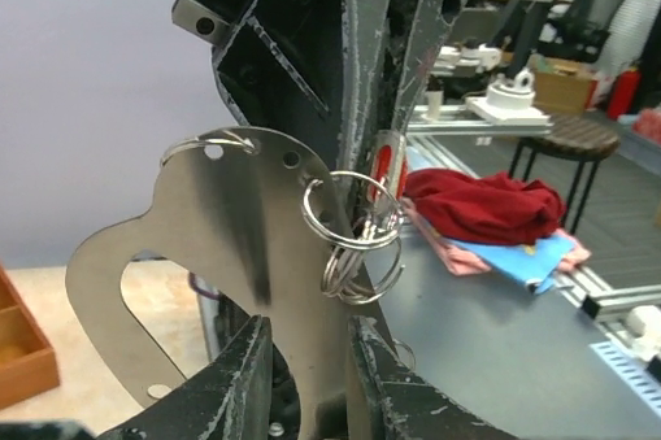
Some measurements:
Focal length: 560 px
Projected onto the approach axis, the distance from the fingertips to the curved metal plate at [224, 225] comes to 16 millimetres.
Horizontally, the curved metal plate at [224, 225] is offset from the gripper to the left.
